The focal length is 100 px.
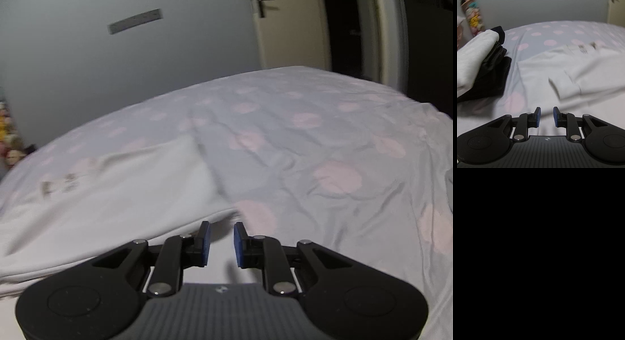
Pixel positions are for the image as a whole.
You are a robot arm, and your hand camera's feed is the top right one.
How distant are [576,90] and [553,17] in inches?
61.03

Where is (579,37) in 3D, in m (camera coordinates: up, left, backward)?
(0.283, -0.223, -0.493)

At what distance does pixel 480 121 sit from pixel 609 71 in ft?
1.601

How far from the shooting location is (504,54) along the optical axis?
0.333m

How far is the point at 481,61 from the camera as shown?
0.683ft

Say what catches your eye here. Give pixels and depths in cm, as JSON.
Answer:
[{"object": "ribbed cuff", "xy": [563, 84], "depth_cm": 27.4}]

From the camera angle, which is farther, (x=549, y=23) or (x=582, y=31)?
(x=549, y=23)

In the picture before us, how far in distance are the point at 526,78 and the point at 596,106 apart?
0.750 ft

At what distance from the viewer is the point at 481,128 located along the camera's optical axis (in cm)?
6.3

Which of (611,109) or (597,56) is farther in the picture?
(597,56)

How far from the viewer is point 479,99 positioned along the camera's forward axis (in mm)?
295

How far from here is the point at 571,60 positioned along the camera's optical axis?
1.138ft

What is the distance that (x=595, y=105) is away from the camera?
22.5cm

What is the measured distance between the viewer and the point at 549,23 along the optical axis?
722mm

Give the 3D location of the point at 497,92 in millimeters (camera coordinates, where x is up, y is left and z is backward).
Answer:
(-26, 137, -275)

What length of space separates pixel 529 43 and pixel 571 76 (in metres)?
0.325

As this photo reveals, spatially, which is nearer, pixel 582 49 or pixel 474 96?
pixel 474 96

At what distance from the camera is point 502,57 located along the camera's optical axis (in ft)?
1.041
